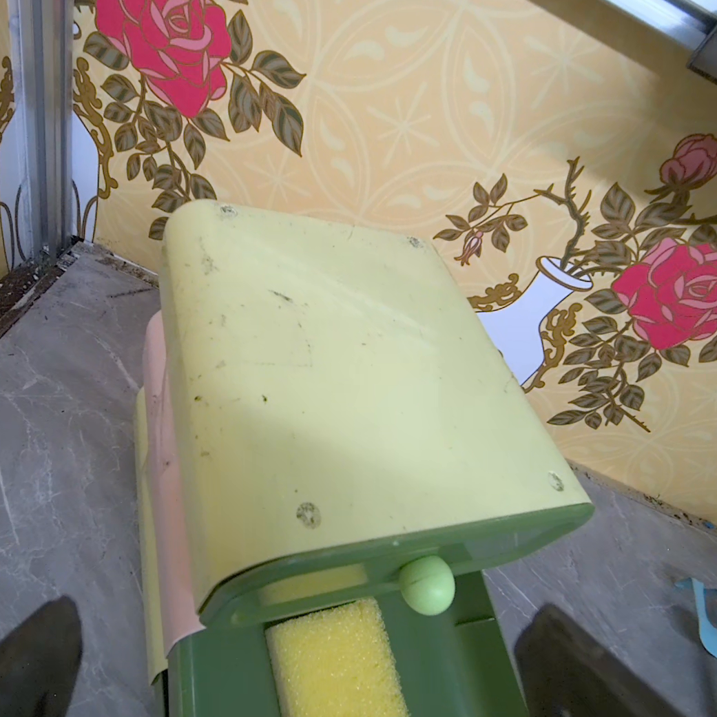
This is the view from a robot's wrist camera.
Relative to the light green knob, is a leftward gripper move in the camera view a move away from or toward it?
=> away from
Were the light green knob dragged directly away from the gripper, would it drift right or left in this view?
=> right
